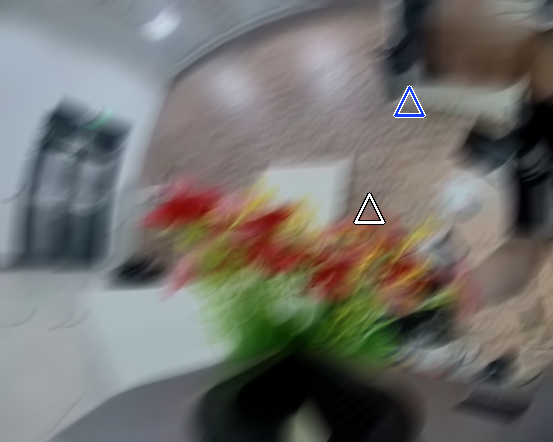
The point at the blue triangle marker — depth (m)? 1.45 m
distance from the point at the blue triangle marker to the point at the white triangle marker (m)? 1.21 m
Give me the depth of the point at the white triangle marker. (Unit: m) 1.47 m
